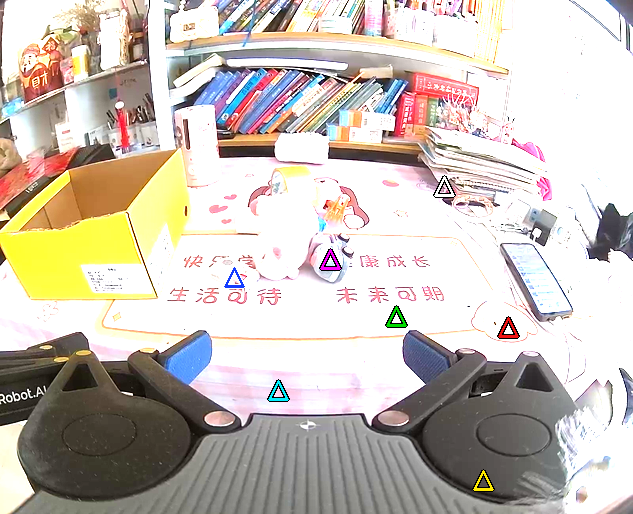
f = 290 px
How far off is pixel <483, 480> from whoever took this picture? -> From the lens, pixel <483, 480> is about 34 millimeters away.
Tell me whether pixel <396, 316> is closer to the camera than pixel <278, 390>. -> No
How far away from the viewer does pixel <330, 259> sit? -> The depth at pixel <330, 259> is 325 millimeters.
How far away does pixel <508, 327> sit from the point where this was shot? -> From the viewpoint of this photo, pixel <508, 327> is 290 millimeters away.
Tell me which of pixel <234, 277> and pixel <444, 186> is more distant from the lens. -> Checking pixel <234, 277> against pixel <444, 186>, the farther from the camera turns out to be pixel <444, 186>.
